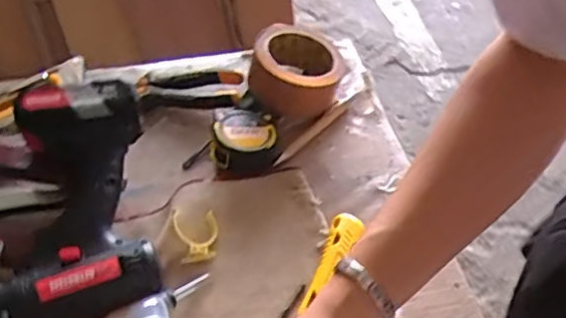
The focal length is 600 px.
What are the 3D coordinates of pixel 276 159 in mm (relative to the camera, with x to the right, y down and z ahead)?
(-7, 1, 623)

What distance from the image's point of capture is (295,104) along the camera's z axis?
26.45 inches

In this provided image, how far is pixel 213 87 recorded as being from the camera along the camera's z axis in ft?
2.23

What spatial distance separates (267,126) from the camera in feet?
2.03

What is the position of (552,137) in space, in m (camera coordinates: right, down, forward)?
(0.181, -0.015, 0.406)

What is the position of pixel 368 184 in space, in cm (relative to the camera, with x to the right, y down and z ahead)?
(8.6, 2.6, 61.1)

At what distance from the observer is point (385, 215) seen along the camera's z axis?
402 mm

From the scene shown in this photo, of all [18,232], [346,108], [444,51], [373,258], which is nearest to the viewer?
[373,258]

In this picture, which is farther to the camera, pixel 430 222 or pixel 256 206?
pixel 256 206

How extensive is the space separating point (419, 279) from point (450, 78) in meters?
1.58

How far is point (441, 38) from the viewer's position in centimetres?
196.3

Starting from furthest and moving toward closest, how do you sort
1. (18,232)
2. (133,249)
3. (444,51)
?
(444,51) > (18,232) > (133,249)

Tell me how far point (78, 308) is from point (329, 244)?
8.60 inches

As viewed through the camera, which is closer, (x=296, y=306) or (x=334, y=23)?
(x=296, y=306)

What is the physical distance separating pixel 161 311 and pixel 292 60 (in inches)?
13.48

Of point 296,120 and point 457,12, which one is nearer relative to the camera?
point 296,120

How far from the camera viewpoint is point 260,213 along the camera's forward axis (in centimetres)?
58.1

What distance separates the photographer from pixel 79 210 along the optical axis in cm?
51.9

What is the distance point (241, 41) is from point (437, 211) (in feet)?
4.15

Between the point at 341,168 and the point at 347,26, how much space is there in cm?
152.6

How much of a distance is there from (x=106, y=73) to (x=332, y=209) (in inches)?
12.89

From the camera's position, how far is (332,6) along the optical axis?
6.815 ft

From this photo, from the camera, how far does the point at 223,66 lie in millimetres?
741
